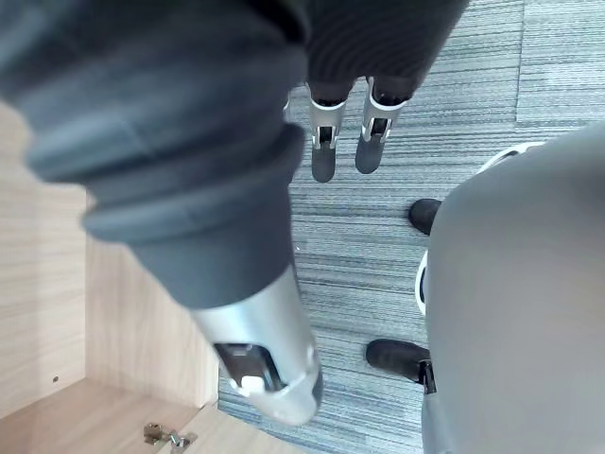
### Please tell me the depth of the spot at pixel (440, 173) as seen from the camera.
21.6 inches

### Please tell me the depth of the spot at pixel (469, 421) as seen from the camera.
5.0 inches

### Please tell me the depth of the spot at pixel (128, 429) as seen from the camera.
22.1 inches

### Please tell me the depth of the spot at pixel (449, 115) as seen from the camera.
21.2 inches

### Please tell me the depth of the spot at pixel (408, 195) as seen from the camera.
22.4 inches

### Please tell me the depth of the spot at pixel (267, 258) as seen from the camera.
2.1 inches

